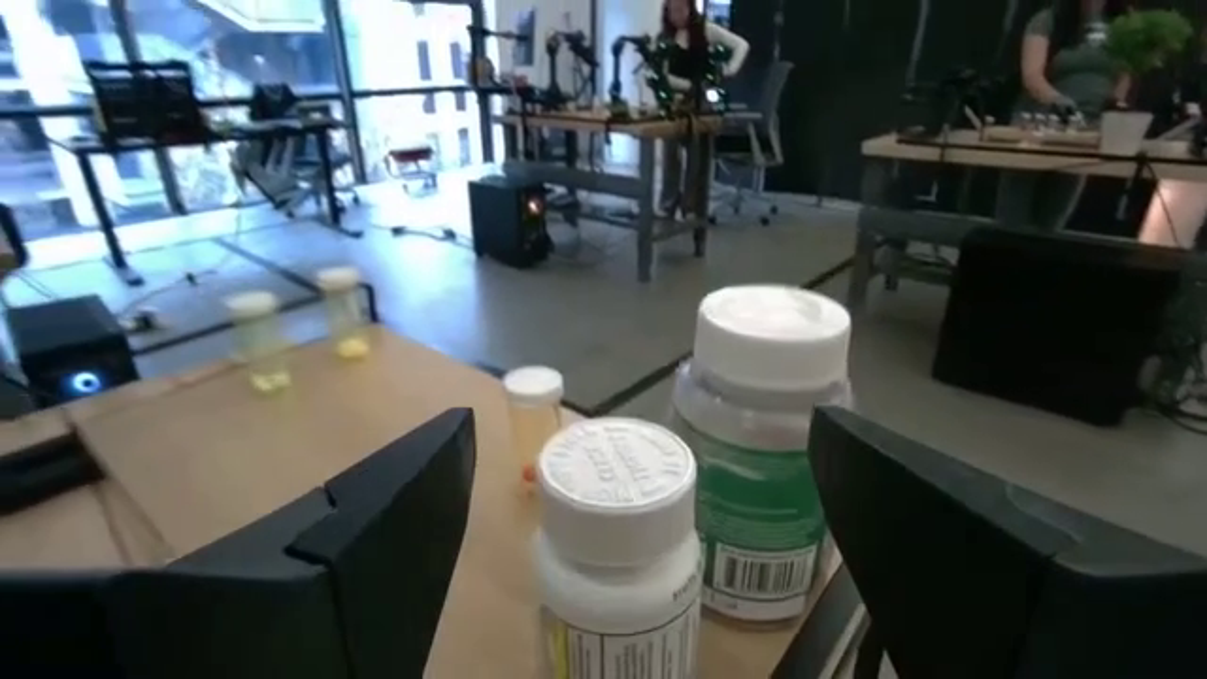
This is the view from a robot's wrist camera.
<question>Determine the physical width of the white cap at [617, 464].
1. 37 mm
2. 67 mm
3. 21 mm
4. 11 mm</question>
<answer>1</answer>
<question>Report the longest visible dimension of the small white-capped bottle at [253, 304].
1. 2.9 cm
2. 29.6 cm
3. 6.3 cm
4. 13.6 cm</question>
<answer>3</answer>
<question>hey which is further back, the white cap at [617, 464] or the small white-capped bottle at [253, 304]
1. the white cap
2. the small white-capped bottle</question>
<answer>2</answer>
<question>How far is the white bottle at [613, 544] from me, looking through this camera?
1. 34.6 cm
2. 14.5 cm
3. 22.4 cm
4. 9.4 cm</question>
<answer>2</answer>
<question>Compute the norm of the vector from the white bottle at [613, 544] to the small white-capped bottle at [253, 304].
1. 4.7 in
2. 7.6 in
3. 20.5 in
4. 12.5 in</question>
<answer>4</answer>
